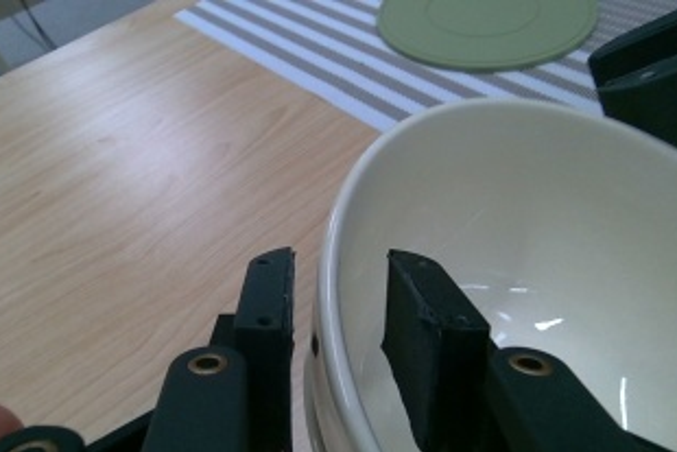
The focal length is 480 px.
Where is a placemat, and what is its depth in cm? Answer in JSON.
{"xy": [313, 40], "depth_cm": 38.2}
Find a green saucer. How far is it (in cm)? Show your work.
Location: (477, 36)
Endpoints: (381, 34), (586, 34)
Apparent span = 586 − 381 = 205 px
True span ≈ 14.3 cm
Distance from the camera = focal length × true span ÷ apparent span = 480 × 14.3 ÷ 205 = 33.5 cm
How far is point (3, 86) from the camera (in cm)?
41.4
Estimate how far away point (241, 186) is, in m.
0.291
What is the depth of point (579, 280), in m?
0.170
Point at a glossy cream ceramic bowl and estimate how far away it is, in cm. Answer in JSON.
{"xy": [592, 239], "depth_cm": 16.3}
